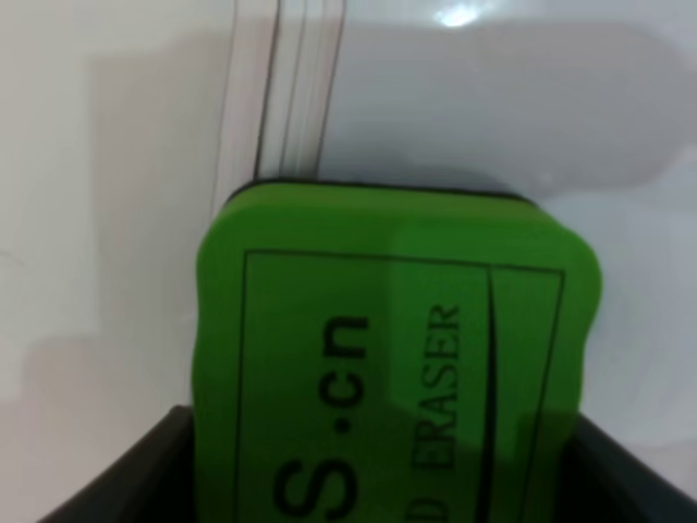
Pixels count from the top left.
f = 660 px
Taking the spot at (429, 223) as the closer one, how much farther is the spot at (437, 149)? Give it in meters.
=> 0.033
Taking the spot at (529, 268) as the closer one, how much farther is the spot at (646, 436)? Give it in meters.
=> 0.055
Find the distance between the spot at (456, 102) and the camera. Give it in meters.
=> 0.120
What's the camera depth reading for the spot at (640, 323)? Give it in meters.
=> 0.136
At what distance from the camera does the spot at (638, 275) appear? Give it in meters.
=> 0.132
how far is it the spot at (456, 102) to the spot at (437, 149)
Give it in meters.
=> 0.009
